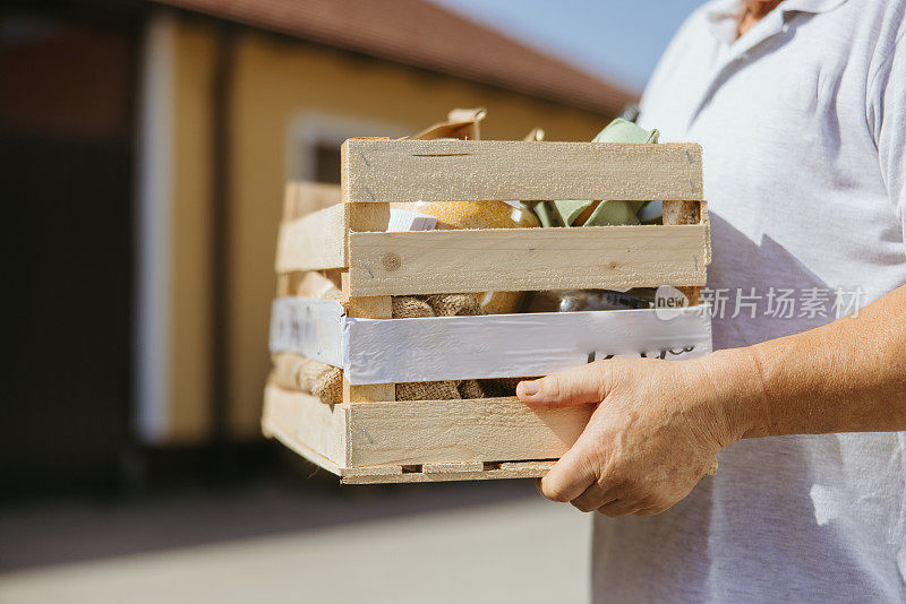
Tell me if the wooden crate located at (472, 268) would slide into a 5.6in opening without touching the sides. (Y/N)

N.

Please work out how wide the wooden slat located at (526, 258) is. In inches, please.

1.8

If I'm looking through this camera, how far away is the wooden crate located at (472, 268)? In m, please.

1.034

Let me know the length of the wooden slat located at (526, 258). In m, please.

0.276

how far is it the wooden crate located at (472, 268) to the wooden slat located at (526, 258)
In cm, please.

4.2

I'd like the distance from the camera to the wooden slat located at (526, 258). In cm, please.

104.0

